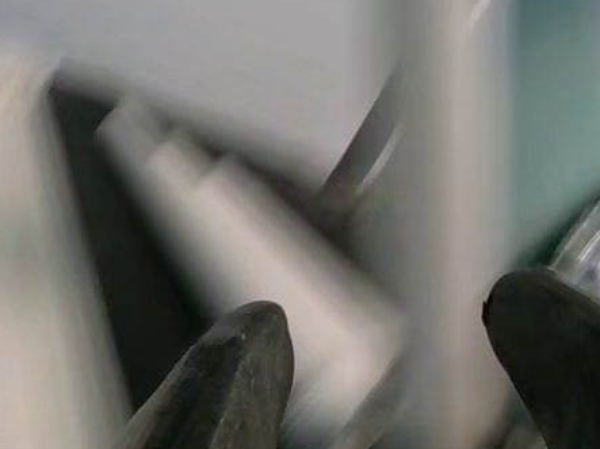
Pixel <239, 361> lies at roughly 7 cm from the camera.
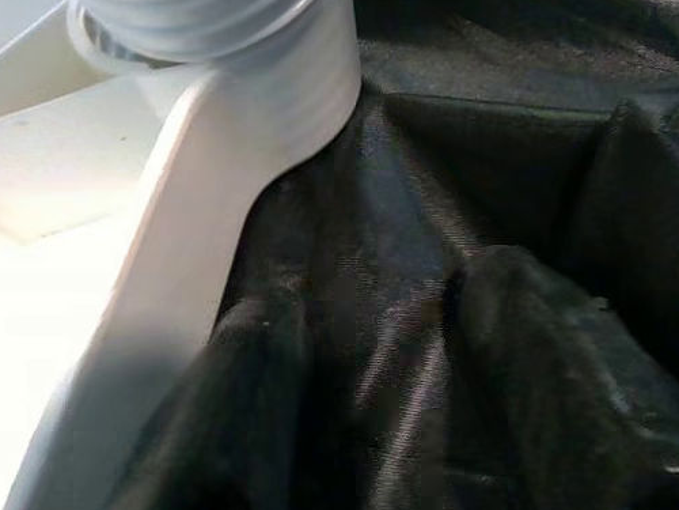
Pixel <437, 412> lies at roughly 9 cm from the camera.
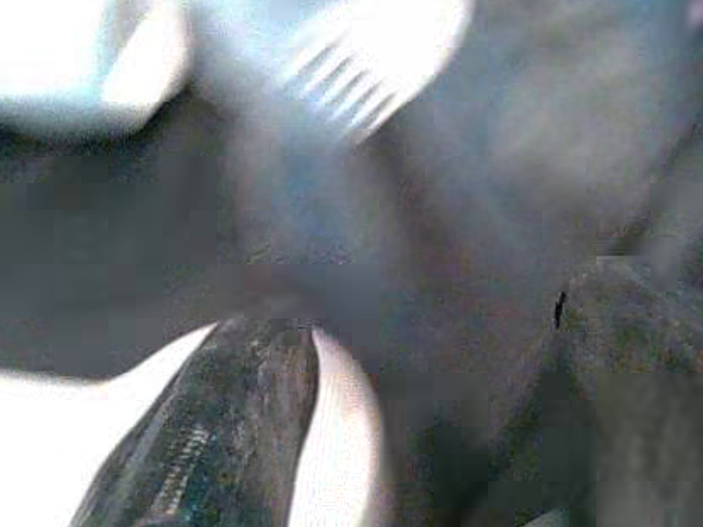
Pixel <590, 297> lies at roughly 9 cm from the camera.
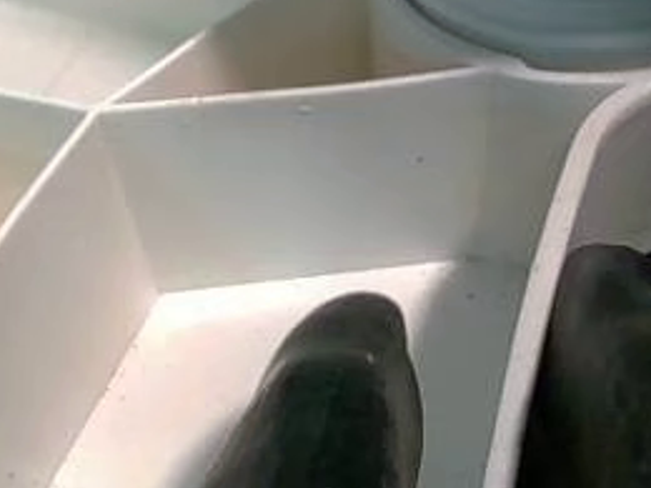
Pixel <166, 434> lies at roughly 12 cm from the camera.
